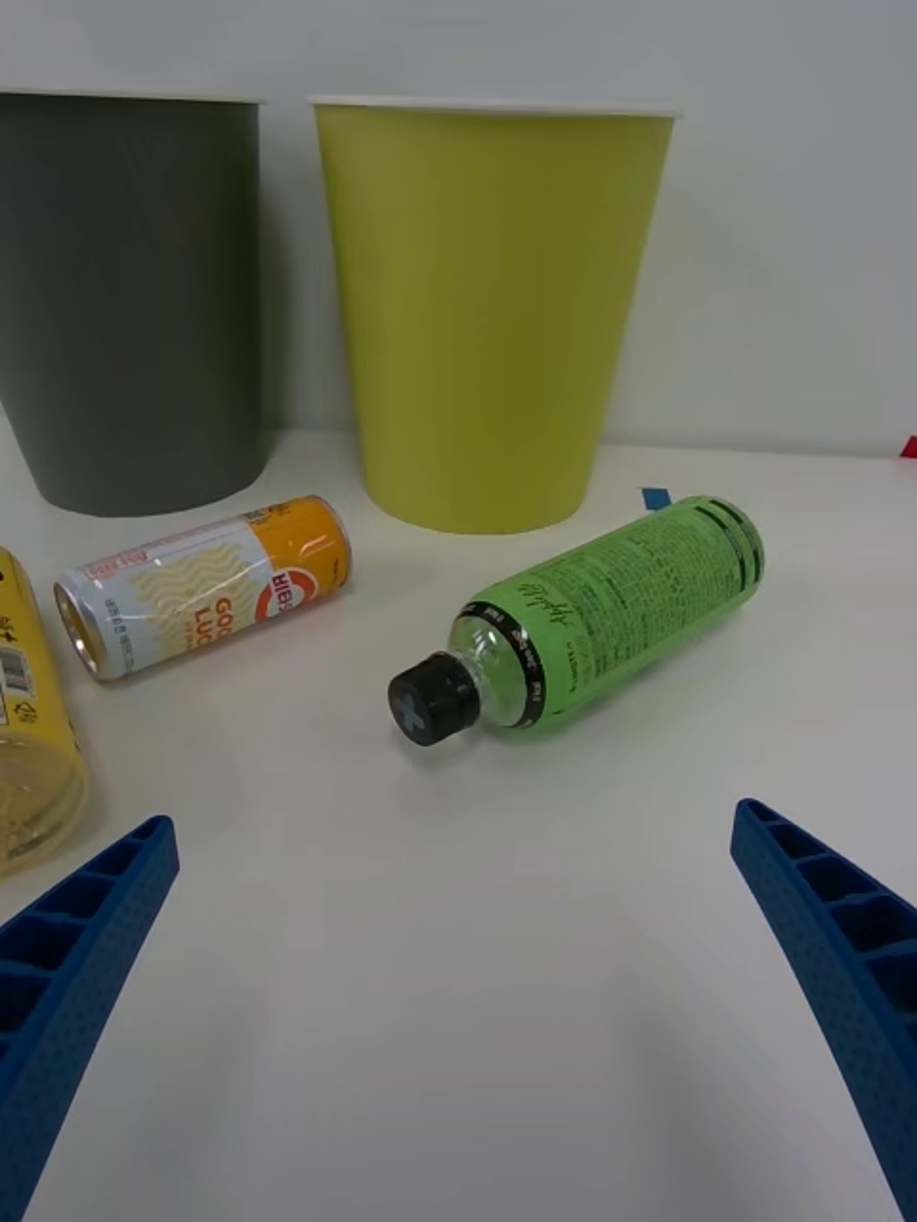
Depth-wise, of the green bottle located at x=604, y=610 and the gray bin located at x=134, y=306, the nearer is the green bottle.
Between the yellow bottle located at x=29, y=736 and the light green bin located at x=486, y=316, the greater distance from the camera belongs to the light green bin.
Physically, the can is about 0.136 meters in length.
From the viewpoint of this photo, the can is 0.343 meters away.
To grasp the can, the gripper must open about 0.053 meters.
